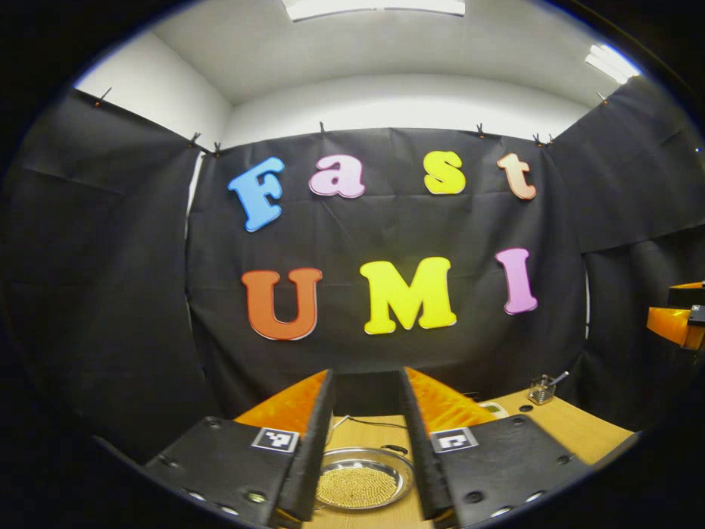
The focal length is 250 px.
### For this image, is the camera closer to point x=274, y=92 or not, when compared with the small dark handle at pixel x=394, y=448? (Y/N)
N.

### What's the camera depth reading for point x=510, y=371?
Its depth is about 0.744 metres.

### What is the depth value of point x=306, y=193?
It's about 0.902 metres away.

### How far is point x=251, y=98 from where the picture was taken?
Approximately 1.429 metres.

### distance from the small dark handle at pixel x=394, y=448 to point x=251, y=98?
About 2.539 metres.

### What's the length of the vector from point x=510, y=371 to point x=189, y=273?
Straight line: 1.414 metres.

